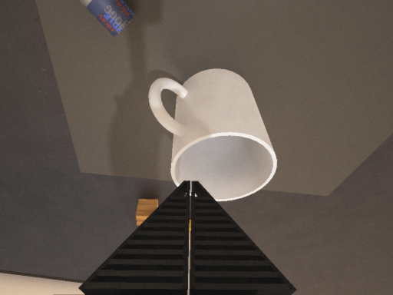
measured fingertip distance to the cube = 30 cm
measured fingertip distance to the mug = 8 cm
